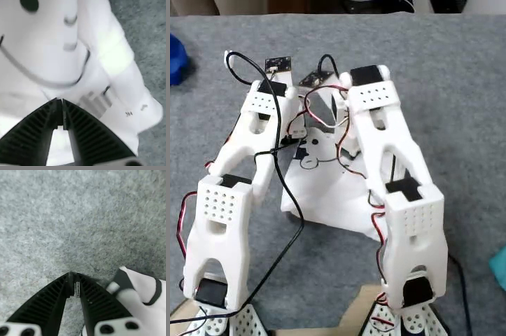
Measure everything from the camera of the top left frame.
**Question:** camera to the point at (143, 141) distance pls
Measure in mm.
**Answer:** Roughly 199 millimeters.

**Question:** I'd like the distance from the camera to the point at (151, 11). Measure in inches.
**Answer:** It's about 5.3 inches away.

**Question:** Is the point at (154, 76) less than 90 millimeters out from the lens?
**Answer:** No.

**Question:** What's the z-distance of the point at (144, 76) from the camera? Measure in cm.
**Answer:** Roughly 16.0 centimeters from the viewpoint.

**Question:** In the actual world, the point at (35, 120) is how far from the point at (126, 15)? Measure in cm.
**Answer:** That's roughly 9.4 centimeters.

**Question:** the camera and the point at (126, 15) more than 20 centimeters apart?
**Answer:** No.

